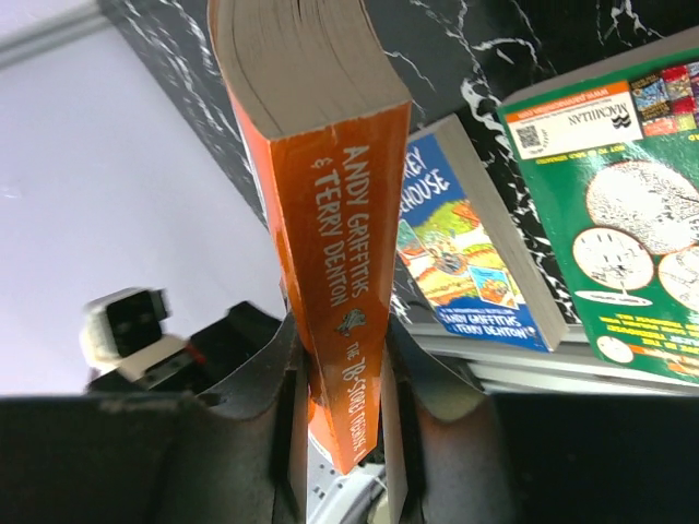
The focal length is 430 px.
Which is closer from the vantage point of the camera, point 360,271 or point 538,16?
point 360,271

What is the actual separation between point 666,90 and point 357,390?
0.572ft

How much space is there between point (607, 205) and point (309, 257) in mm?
204

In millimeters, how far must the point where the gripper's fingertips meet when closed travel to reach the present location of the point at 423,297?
354

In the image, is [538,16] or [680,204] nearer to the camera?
[680,204]

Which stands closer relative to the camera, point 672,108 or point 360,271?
point 360,271

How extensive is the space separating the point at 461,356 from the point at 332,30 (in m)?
0.481

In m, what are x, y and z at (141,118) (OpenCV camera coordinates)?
(-0.386, -0.270, 0.771)

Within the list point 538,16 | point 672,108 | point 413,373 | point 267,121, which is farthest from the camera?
point 538,16

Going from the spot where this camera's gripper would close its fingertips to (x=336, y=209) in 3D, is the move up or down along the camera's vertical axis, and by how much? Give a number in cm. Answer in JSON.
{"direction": "up", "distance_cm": 3.0}

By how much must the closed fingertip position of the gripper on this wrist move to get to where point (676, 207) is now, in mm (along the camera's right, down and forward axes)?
(155, -47, 52)

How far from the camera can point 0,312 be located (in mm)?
658

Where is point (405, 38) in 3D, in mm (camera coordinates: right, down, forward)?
(35, -155, 289)

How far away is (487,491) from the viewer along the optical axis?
0.048 meters

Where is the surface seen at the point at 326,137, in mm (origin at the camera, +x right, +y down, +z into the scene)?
(-5, -21, 70)

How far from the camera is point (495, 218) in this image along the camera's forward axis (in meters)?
0.311

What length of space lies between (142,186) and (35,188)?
0.523 feet

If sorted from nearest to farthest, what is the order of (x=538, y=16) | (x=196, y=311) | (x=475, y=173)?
1. (x=538, y=16)
2. (x=475, y=173)
3. (x=196, y=311)

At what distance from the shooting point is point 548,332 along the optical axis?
335 millimetres

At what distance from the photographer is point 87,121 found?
2.405 feet

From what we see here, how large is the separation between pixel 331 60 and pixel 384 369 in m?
0.084

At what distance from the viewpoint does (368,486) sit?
2.814 feet

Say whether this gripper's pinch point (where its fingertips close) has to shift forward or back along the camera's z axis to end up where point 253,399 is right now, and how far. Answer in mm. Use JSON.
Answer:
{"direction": "back", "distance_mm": 72}

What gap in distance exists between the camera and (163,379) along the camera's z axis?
288 mm

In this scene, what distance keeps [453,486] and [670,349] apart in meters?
0.265

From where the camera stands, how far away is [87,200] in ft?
2.368

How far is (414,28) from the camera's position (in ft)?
0.913
